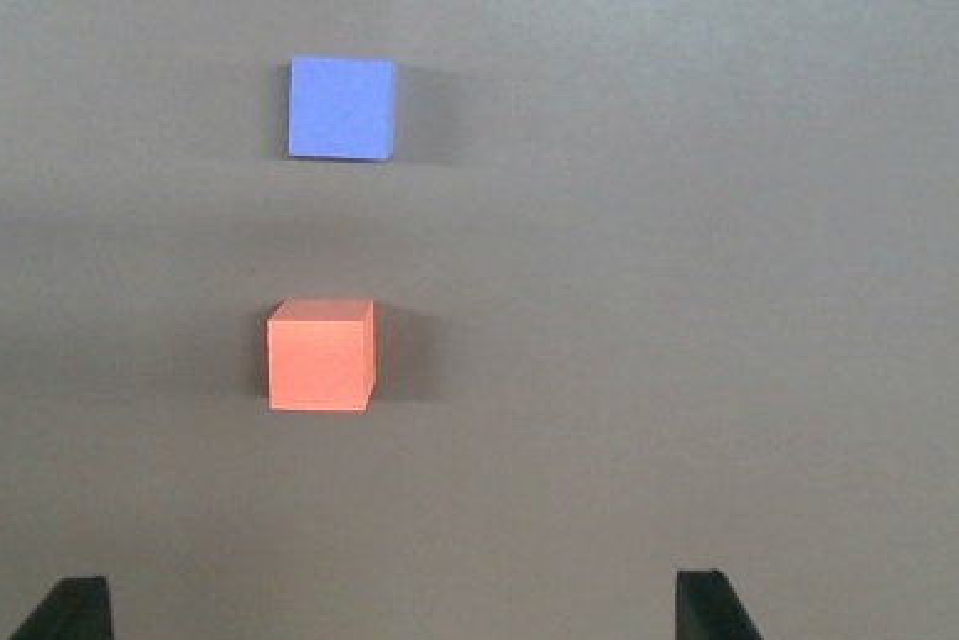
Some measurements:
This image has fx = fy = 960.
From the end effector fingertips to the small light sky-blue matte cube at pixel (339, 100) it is 44.9 cm.
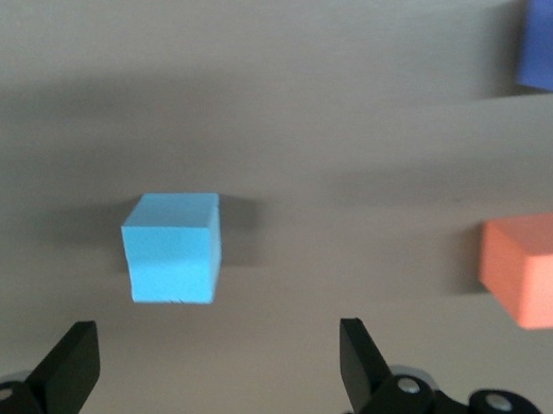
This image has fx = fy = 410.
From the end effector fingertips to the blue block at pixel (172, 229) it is 10.8 cm.
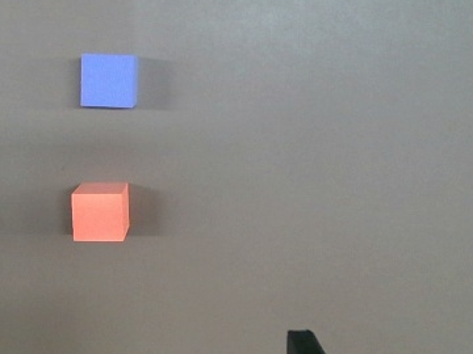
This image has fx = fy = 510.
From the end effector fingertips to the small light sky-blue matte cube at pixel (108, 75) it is 44.9 cm.
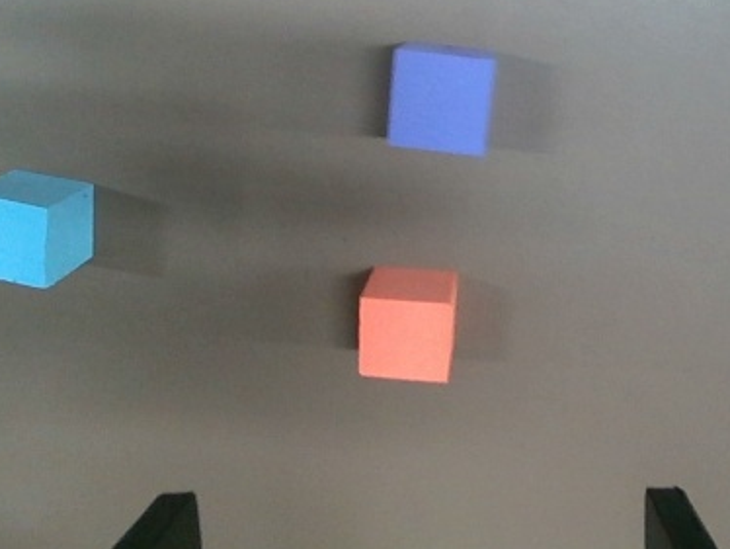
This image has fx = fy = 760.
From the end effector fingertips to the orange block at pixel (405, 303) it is 34.9 cm.
